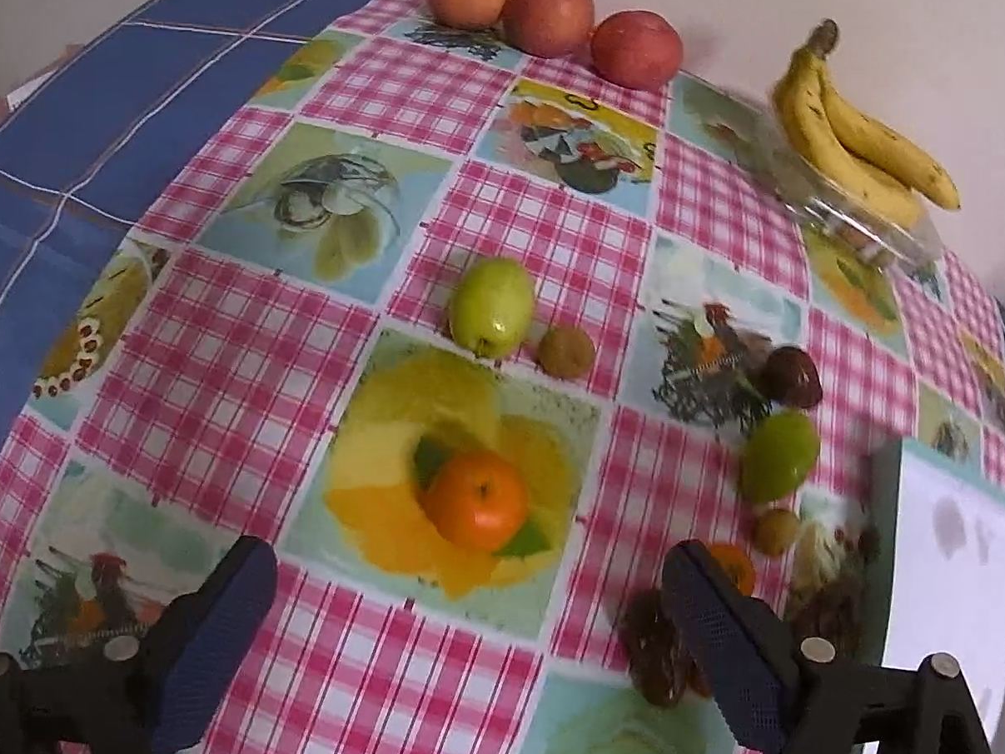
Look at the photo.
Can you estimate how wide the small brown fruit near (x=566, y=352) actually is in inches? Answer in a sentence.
The physical width of the small brown fruit near (x=566, y=352) comes out to 1.0 in.
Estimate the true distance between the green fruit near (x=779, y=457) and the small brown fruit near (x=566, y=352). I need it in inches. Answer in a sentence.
The segment joining the green fruit near (x=779, y=457) and the small brown fruit near (x=566, y=352) has a length of 4.6 in.
